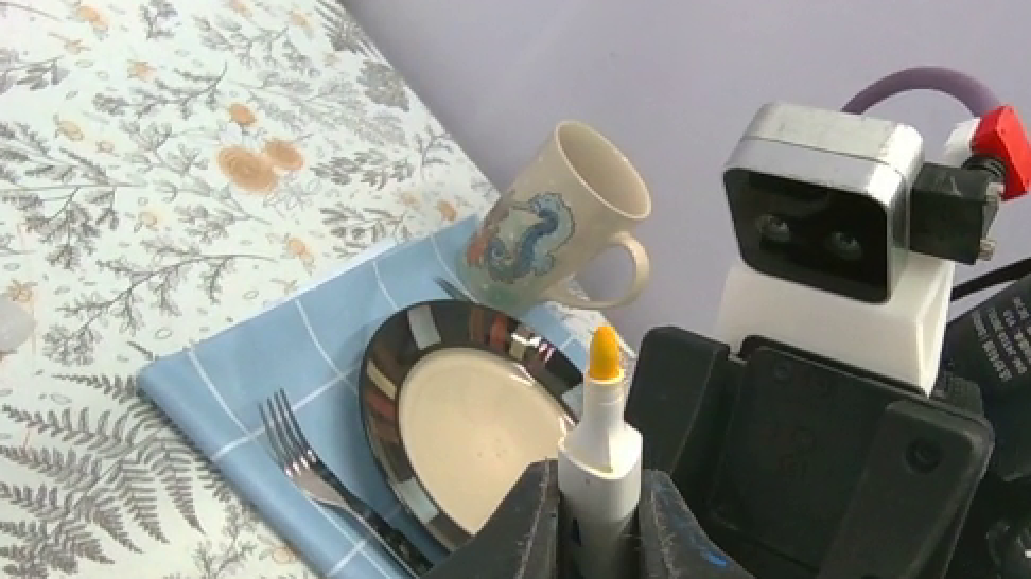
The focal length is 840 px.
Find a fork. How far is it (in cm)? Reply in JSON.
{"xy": [291, 450], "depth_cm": 45.4}
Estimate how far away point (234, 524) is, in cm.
41.4
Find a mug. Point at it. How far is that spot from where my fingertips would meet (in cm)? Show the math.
Where the fingertips would meet: pixel (599, 486), depth ≈ 14.9 cm
Mug: pixel (573, 206), depth ≈ 58.7 cm
Ahead = object depth − fingertip depth = 58.7 − 14.9 = 43.8 cm
Right of the fingertips ≈ -2.2 cm
Down from the fingertips ≈ -14.4 cm
Distance = √(ahead² + right² + down²) = √(43.8² + (-2.2)² + (-14.4)²) = 46.2 cm
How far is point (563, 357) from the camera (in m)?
0.636
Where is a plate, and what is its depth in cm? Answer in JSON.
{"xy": [465, 393], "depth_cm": 56.6}
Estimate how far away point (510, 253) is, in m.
0.624
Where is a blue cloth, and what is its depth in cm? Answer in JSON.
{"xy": [300, 346], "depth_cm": 49.7}
